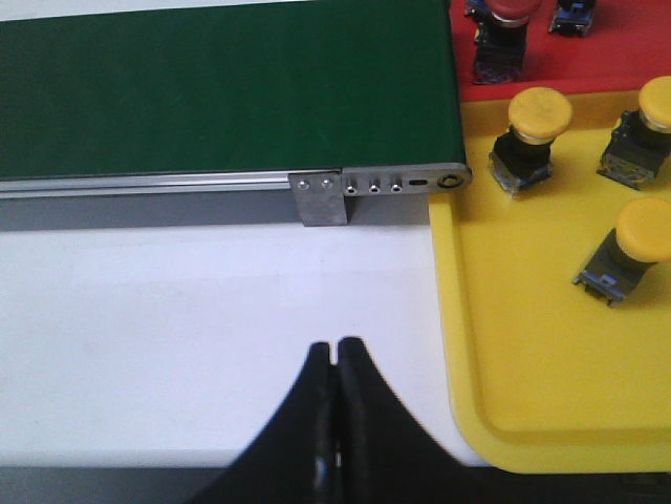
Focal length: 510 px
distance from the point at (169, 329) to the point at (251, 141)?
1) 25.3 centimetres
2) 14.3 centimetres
2
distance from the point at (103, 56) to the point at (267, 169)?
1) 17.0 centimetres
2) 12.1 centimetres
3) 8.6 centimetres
1
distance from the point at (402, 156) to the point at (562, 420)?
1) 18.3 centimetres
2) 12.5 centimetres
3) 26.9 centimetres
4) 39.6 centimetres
1
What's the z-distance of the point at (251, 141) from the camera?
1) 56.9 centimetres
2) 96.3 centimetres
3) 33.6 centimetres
3
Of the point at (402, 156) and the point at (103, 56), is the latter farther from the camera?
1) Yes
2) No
1
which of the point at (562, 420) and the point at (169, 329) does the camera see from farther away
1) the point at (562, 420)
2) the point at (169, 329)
2
